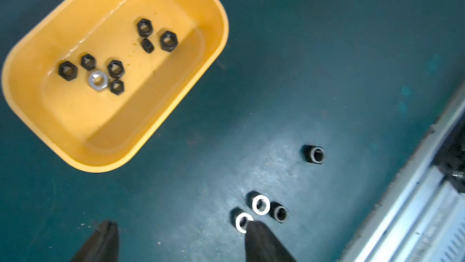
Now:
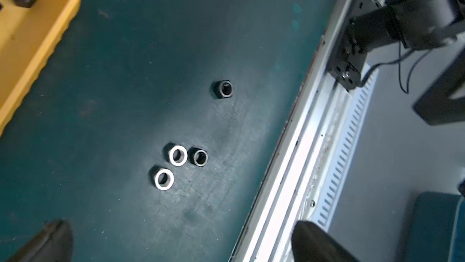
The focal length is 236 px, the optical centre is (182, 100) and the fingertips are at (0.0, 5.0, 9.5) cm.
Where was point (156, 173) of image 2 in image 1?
[237, 214]
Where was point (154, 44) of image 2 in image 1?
[258, 98]
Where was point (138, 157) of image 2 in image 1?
[224, 195]
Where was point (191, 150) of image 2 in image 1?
[273, 204]
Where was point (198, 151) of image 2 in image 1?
[279, 206]
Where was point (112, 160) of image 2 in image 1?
[203, 190]
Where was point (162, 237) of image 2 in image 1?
out of view
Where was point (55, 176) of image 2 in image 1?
[158, 189]
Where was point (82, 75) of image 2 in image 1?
[195, 112]
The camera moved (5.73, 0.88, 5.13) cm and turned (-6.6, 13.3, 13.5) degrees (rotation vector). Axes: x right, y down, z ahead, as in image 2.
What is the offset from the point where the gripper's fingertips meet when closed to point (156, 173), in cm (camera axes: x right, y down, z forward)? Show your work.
Same point in image 1: (237, 214)
Lens distortion: small
Without the rotation = (237, 214) rotated by (6.6, -13.3, -13.5) degrees = (200, 171)
Disparity in x = 200 - 156 = 44 px
Pixels from centre = 200 - 182 = 18 px
Depth = (focal length * move right - pixels from centre * move ahead) / disparity = (236 * 5.73 - 18 * 5.13) / 44 = (1352.28 - 92.34) / 44 = 1259.94 / 44 = 28.6 cm
Right of the camera ~ -3.2 cm
Down from the camera ~ 8.2 cm
From the fingertips = (right, down, depth) - fingertips = (-3.2, 8.2, 28.6) - (0.0, 5.0, 9.5) = (-3.2, 3.2, 19.1) cm
Between the fingers? no
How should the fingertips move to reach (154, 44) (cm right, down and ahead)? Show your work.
Same point in image 1: (258, 98)
Lens distortion: small
Without the rotation = (258, 98) rotated by (6.6, -13.3, -13.5) degrees = (196, 61)
Disparity in x = 196 - 154 = 42 px
Pixels from centre = 196 - 182 = 14 px
Depth = (focal length * move right - pixels from centre * move ahead) / disparity = (236 * 5.73 - 14 * 5.13) / 42 = (1352.28 - 71.82) / 42 = 1280.46 / 42 = 30.5 cm
Right of the camera ~ -3.6 cm
Down from the camera ~ -6.8 cm
From the fingertips = (right, down, depth) - fingertips = (-3.6, -6.8, 30.5) - (0.0, 5.0, 9.5) = (-3.6, -11.8, 21.0) cm
Between the fingers? no
